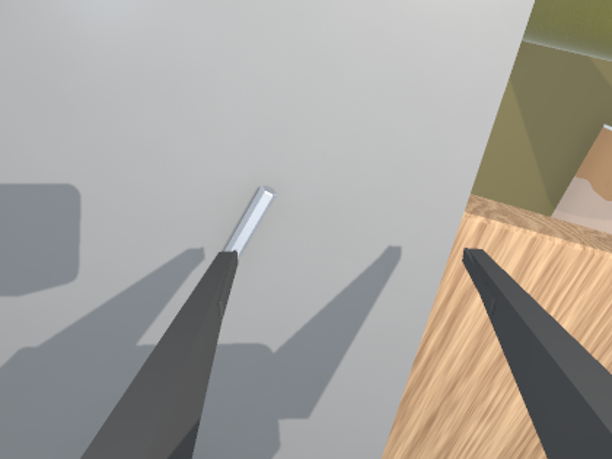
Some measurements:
Query: To get the tool pointing straight at point (497, 434), which way do I go and by how much?
[A] right by 8.5 cm; down by 14.0 cm
[B] left by 8.5 cm; up by 14.0 cm
[C] right by 8.5 cm; up by 14.0 cm
[D] left by 8.5 cm; down by 14.0 cm
Result: A
Query: In gripper-forward terms, how far away is the driver bit from the tips?
[A] 1.8 cm
[B] 3.1 cm
Result: B
Query: how much to nudge the hand left or right for the driver bit
[A] left by 3.6 cm
[B] right by 3.6 cm
Result: A
Query: Robot, how far forward along the tool axis is point (497, 434) from your fingertips?
[A] 7.1 cm
[B] 22.8 cm
[C] 3.9 cm
[D] 12.7 cm
Result: C
